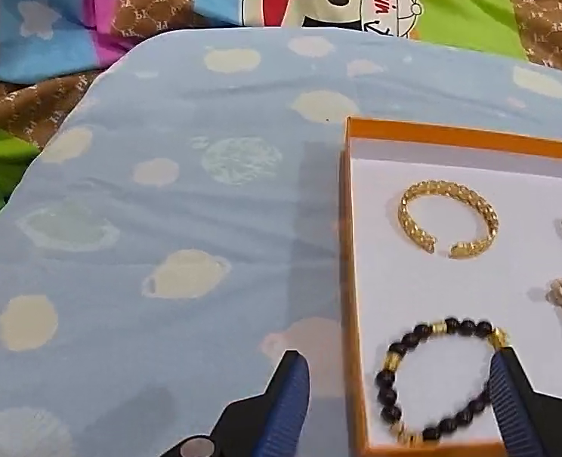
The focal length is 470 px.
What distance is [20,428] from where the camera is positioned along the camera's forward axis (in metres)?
0.169

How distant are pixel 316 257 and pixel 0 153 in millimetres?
443

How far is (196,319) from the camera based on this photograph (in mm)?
213

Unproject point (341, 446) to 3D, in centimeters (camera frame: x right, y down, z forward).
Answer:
(2.0, 8.6, 16.9)

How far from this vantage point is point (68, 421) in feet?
0.570

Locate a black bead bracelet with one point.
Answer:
[443, 382]

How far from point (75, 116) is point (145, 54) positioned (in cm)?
11.9

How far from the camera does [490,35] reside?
0.507 m

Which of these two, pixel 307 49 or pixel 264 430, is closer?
pixel 264 430

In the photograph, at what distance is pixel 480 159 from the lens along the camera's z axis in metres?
0.294

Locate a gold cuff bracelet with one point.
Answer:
[448,220]

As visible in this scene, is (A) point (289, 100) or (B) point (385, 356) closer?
(B) point (385, 356)

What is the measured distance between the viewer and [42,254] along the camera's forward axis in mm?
239

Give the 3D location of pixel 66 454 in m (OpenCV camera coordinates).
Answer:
(-0.095, 0.090, 0.163)

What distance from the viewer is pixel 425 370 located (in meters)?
0.192

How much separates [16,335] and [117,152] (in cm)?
14.5

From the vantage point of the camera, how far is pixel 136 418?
0.581ft

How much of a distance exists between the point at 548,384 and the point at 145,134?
0.970ft

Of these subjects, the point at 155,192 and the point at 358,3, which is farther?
the point at 358,3
